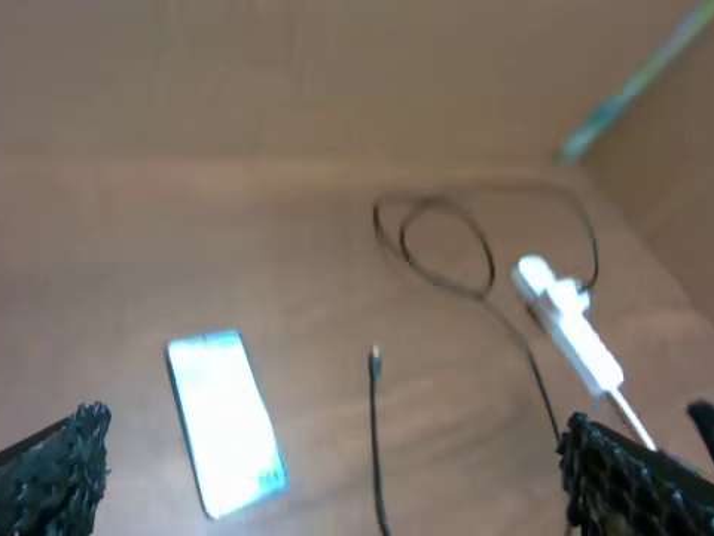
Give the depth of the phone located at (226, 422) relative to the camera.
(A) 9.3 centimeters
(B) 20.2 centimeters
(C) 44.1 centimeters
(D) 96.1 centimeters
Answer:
C
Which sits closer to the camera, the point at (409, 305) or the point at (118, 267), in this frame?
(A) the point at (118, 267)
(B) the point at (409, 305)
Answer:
A
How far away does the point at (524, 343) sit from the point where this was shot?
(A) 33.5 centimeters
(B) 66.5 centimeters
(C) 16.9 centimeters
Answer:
B
